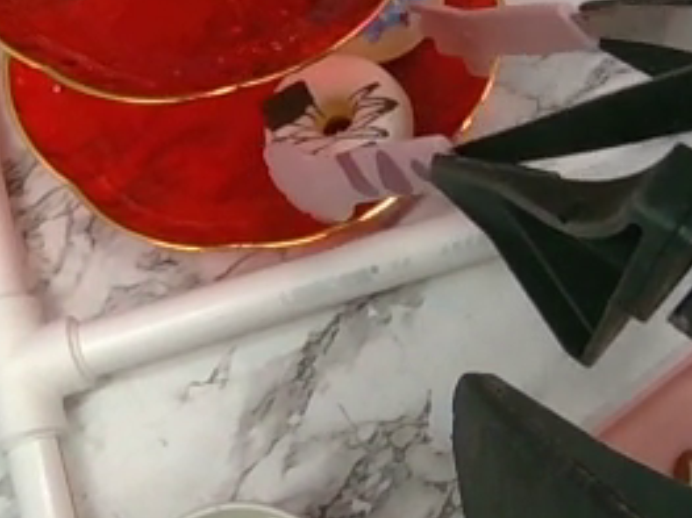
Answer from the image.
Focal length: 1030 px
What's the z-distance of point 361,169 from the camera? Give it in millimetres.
429 mm.

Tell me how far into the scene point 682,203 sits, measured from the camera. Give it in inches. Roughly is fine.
10 in.

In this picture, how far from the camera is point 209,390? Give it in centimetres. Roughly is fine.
47 cm.

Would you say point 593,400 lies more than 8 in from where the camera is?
Yep.

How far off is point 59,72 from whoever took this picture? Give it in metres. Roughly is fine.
0.36 m.

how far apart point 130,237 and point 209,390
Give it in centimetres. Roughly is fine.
9 cm.

